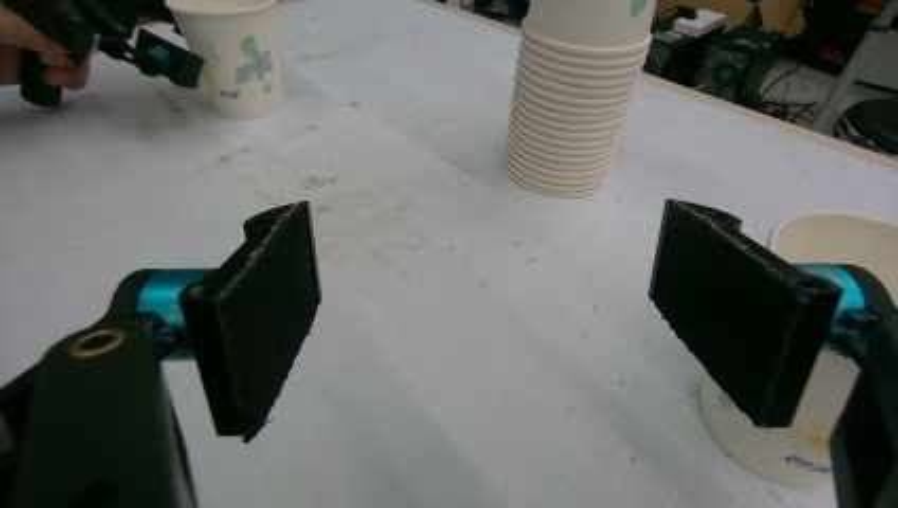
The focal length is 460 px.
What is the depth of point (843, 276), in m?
0.08
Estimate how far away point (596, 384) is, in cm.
19.8
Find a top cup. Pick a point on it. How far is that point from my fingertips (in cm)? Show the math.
Where the fingertips would meet: pixel (485, 280), depth ≈ 11.2 cm
Top cup: pixel (587, 24), depth ≈ 22.8 cm
Ahead = object depth - fingertip depth = 22.8 - 11.2 = 11.6 cm
Right of the fingertips ≈ 6.0 cm
Down from the fingertips ≈ -12.1 cm
Distance = √(ahead² + right² + down²) = √(11.6² + 6.0² + (-12.1)²) = 17.8 cm
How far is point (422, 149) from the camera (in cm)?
33.5
